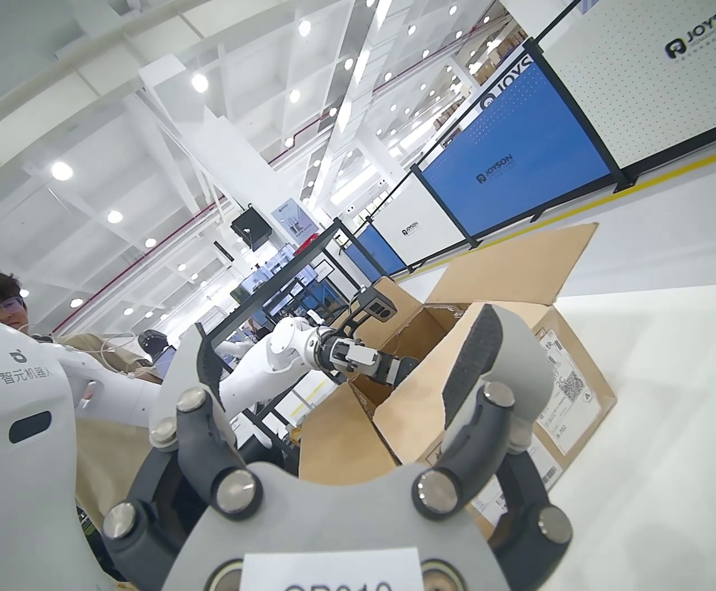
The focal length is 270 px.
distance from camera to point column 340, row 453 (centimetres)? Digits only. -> 34.1
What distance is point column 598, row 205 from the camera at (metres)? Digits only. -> 1.802
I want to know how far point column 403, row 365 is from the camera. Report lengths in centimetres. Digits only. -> 41.1
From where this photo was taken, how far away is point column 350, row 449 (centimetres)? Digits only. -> 33.3
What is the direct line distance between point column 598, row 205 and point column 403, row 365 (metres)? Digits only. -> 2.366
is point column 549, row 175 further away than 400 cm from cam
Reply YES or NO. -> NO
